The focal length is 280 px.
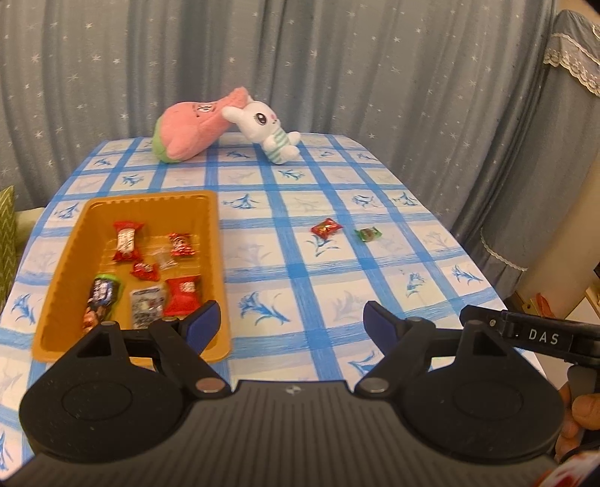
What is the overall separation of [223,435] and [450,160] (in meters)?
1.320

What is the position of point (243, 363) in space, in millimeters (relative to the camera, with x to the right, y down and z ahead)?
(-53, 138, 280)

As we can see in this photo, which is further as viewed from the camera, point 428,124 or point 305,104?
point 428,124

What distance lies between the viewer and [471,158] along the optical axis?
3.391 ft

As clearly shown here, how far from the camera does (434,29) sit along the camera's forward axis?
0.703 metres

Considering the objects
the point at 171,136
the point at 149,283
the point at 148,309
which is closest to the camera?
the point at 148,309

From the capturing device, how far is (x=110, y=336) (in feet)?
0.248

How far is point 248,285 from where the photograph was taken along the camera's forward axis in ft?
1.202

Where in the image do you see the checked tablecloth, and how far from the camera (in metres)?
(338,285), 0.386 metres

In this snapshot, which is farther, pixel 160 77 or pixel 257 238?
pixel 160 77

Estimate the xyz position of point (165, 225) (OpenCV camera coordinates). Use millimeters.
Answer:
(-198, -18, 404)

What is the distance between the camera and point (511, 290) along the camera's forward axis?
1.179 metres

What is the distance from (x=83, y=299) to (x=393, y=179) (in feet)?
2.256

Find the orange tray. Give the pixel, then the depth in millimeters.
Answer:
[216, 240], 333 millimeters

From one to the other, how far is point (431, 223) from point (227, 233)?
16.12 inches

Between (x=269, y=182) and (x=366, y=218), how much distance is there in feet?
0.696

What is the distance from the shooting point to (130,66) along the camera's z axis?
1.953 feet

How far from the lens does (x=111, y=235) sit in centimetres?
38.1

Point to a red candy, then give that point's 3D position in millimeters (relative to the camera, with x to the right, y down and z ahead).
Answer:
[325,227], at (55, -15, 460)

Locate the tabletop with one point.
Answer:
[394,262]

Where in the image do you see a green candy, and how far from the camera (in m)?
(368,234), 0.462 m

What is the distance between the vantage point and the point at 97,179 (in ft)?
1.676
